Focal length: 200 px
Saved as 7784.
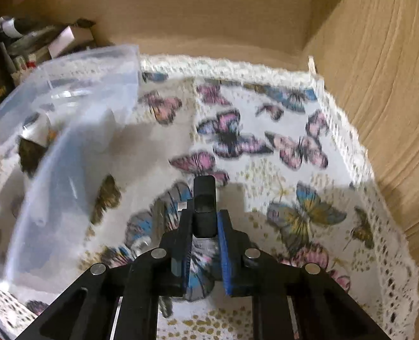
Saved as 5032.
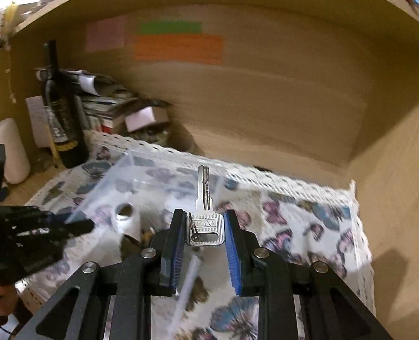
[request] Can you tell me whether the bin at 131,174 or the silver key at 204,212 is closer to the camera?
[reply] the silver key
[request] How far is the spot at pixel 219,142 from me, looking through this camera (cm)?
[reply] ~44.7 cm
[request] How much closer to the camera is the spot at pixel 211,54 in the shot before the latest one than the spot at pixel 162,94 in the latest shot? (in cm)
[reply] 8.3 cm
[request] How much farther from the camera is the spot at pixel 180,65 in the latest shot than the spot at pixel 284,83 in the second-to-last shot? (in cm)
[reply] 9.5 cm
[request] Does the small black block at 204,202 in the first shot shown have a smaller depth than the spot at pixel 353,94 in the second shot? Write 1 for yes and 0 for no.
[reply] 1
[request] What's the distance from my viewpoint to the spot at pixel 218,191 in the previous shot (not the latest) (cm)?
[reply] ~16.3 cm
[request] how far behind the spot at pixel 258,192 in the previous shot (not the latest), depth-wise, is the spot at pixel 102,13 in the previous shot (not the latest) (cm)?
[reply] ~9.0 cm
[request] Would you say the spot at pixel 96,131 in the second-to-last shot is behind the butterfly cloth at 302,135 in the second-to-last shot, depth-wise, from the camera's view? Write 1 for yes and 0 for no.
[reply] 0
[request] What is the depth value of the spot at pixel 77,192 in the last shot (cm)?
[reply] ~30.7 cm
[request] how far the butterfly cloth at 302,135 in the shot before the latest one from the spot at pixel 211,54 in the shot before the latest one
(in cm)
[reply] ~24.7 cm
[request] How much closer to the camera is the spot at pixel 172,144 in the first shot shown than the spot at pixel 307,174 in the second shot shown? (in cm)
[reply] 22.6 cm
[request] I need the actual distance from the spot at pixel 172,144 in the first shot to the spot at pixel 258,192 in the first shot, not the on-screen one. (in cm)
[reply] ~9.6 cm
